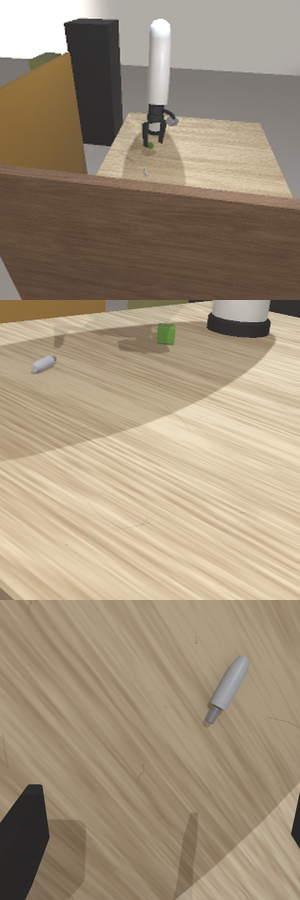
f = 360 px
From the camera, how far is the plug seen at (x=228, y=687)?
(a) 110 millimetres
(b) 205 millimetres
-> (b) 205 millimetres
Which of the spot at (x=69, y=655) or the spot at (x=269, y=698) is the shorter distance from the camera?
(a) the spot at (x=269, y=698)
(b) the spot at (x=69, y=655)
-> (b) the spot at (x=69, y=655)
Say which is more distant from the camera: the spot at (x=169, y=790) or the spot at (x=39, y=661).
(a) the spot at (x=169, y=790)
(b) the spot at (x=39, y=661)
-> (a) the spot at (x=169, y=790)
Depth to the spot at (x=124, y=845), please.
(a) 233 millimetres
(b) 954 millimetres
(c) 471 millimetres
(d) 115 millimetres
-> (a) 233 millimetres
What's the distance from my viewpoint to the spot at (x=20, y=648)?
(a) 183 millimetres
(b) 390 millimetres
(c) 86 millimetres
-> (a) 183 millimetres
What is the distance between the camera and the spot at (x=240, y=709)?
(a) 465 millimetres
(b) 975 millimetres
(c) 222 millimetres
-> (c) 222 millimetres
